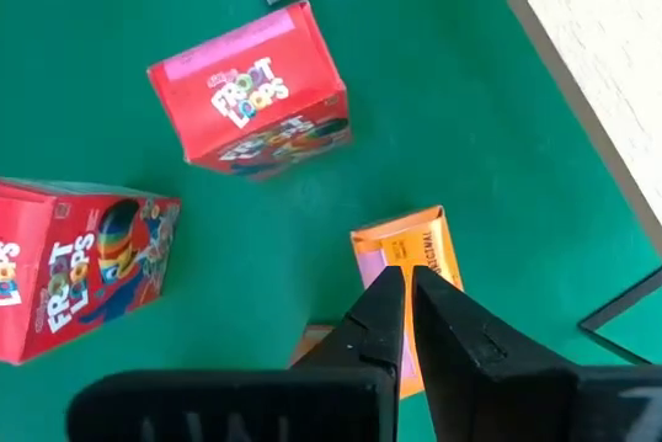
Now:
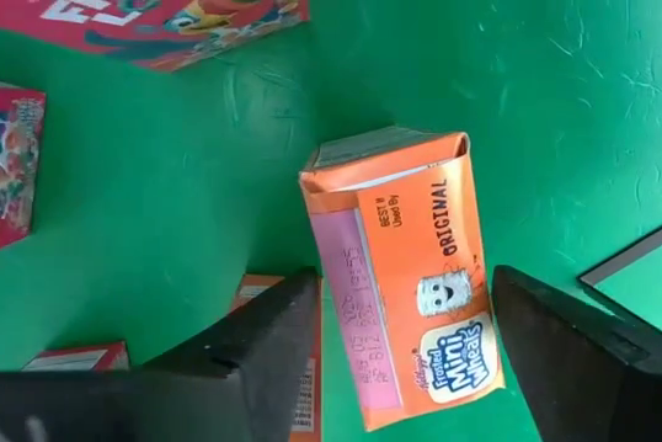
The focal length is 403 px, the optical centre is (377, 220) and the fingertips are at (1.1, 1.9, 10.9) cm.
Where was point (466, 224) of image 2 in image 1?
[446, 257]
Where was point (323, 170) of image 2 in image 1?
[363, 230]
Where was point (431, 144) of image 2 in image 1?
[422, 213]
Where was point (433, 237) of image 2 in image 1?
[426, 263]
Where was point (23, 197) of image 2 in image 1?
[161, 269]
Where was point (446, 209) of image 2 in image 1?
[432, 247]
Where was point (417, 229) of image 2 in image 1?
[416, 259]
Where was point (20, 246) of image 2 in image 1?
[153, 304]
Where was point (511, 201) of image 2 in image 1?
[512, 262]
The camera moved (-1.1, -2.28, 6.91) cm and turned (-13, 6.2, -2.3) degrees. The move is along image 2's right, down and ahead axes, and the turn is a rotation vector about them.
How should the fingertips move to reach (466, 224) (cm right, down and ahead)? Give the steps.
Match in image 1: (446, 257)
Lens distortion: small
Corrected for the turn = (446, 257) rotated by (13, -6.2, 2.3) degrees = (402, 167)
Parallax in x = 402 − 466 = -64 px
Pixels from centre = 402 − 377 = 25 px
Depth = (focal length × move right − pixels from centre × move ahead) / parallax = (403 × (-1.1) − 25 × 6.91) / (-64) = (-443.3 − 172.75) / (-64) = -616.05 / (-64) = 9.6 cm
Right of the camera = (x − centre x) × depth / focal length = (466 − 377) × 9.6 / 403 = 2.1 cm
Down from the camera = (y − centre y) × depth / focal length = (224 − 220) × 9.6 / 403 = 0.1 cm
Offset = (right, down, depth) − fingertips = (2.1, 0.1, 9.6) − (1.1, 1.9, 10.9) = (1.0, -1.8, -1.3) cm
Between the fingers? no
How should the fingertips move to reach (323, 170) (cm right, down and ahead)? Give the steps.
Match in image 1: (363, 230)
Lens distortion: small
Corrected for the turn = (363, 230) rotated by (13, -6.2, 2.3) degrees = (320, 136)
Parallax in y = 136 − 170 = -34 px
Pixels from centre = 136 − 220 = -84 px
Depth = (focal length × move down − pixels from centre × move ahead) / parallax = (403 × (-2.28) − (-84) × 6.91) / (-34) = (-918.84 − (-580.44)) / (-34) = -338.4 / (-34) = 10.0 cm
Right of the camera = (x − centre x) × depth / focal length = (323 − 377) × 10.0 / 403 = -1.3 cm
Down from the camera = (y − centre y) × depth / focal length = (170 − 220) × 10.0 / 403 = -1.2 cm
Offset = (right, down, depth) − fingertips = (-1.3, -1.2, 10.0) − (1.1, 1.9, 10.9) = (-2.4, -3.1, -0.9) cm
Between the fingers? no
